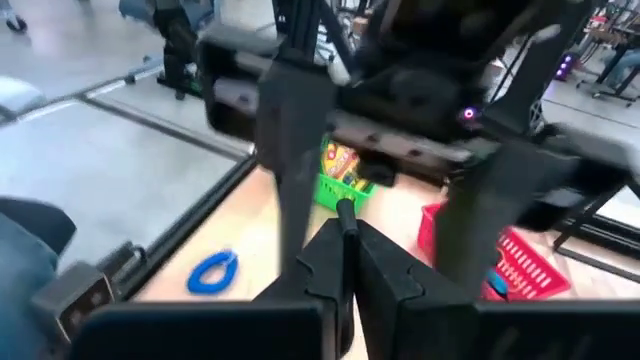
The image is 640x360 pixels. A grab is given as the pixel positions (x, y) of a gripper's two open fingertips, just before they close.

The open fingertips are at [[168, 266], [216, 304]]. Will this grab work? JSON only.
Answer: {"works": false, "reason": "slips"}

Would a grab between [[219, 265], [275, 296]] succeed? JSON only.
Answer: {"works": false, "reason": "finger_hits_object"}

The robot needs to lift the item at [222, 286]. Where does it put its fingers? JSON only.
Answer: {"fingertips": [[194, 260], [238, 288]]}

